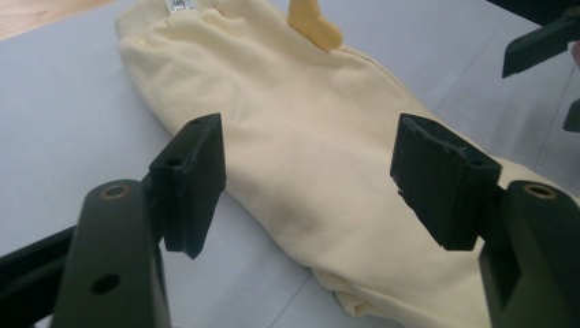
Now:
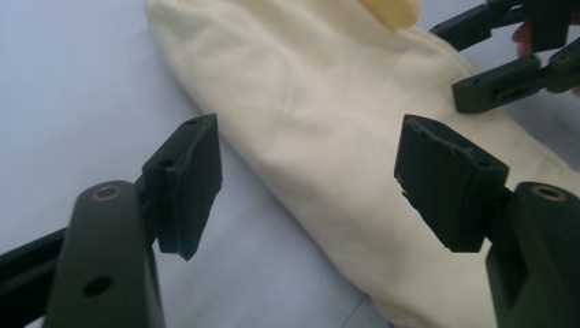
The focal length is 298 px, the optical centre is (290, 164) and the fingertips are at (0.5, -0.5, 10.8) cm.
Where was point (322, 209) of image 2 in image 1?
[268, 201]
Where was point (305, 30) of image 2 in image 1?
[253, 57]
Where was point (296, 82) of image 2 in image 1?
[245, 101]
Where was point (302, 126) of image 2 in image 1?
[252, 137]
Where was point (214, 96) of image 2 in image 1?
[175, 117]
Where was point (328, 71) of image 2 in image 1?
[274, 89]
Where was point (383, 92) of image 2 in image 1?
[323, 103]
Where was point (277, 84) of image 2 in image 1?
[227, 103]
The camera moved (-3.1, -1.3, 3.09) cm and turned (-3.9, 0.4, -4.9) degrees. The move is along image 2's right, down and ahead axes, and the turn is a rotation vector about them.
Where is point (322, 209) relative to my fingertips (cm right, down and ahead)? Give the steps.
In image 1: (268, 201)
Lens distortion: small
Corrected for the turn = (268, 201) rotated by (3.9, -0.4, 4.9) degrees = (264, 178)
Parallax in x = 264 - 322 = -58 px
Pixels from centre = 264 - 290 = -26 px
Depth = (focal length · move right - pixels from centre · move ahead) / parallax = (298 · (-3.1) - (-26) · 3.09) / (-58) = (-923.8 - (-80.34)) / (-58) = -843.46 / (-58) = 14.5 cm
Right of the camera = (x - centre x) · depth / focal length = (322 - 290) · 14.5 / 298 = 1.6 cm
Down from the camera = (y - centre y) · depth / focal length = (209 - 164) · 14.5 / 298 = 2.2 cm
Offset = (right, down, depth) - fingertips = (1.6, 2.2, 14.5) - (0.5, -0.5, 10.8) = (1.1, 2.7, 3.7) cm
Between the fingers? no
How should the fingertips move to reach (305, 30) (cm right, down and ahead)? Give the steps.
In image 1: (253, 57)
Lens distortion: small
Corrected for the turn = (253, 57) rotated by (3.9, -0.4, 4.9) degrees = (260, 30)
Parallax in x = 260 - 305 = -45 px
Pixels from centre = 260 - 290 = -30 px
Depth = (focal length · move right - pixels from centre · move ahead) / parallax = (298 · (-3.1) - (-30) · 3.09) / (-45) = (-923.8 - (-92.7)) / (-45) = -831.1 / (-45) = 18.5 cm
Right of the camera = (x - centre x) · depth / focal length = (305 - 290) · 18.5 / 298 = 0.9 cm
Down from the camera = (y - centre y) · depth / focal length = (30 - 164) · 18.5 / 298 = -8.3 cm
Offset = (right, down, depth) - fingertips = (0.9, -8.3, 18.5) - (0.5, -0.5, 10.8) = (0.4, -7.8, 7.7) cm
Between the fingers? no
